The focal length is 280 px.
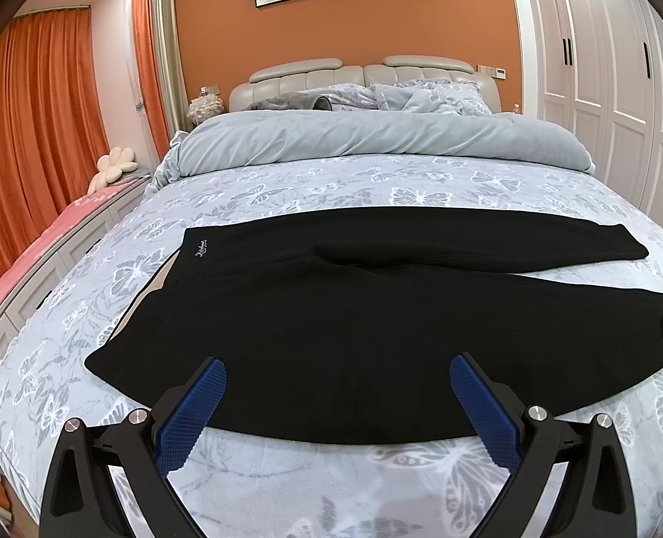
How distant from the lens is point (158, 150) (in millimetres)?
1591

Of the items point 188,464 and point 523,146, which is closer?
point 188,464

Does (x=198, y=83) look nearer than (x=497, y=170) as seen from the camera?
No

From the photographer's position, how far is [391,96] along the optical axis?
3.673ft

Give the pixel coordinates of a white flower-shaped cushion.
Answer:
(115,163)

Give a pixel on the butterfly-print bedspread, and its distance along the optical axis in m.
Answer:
(293, 195), 0.608 m

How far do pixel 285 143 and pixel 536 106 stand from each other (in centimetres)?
219.0

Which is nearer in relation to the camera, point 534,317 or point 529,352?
point 529,352

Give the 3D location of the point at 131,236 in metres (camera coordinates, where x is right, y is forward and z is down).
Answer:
(-0.515, 0.574, -0.086)

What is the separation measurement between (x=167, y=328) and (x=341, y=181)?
509 mm

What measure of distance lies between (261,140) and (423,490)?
3.406ft

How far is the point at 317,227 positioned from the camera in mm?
428

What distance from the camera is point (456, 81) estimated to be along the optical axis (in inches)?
52.28

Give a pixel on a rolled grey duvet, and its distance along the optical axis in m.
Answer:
[373, 135], 0.834 m

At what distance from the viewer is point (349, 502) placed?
13.9cm

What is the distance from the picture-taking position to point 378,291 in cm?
29.1

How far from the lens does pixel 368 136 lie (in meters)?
0.838

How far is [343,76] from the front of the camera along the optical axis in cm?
147.2

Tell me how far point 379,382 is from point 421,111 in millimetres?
1255

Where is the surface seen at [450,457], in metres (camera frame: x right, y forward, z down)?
(0.087, 0.155, 0.139)
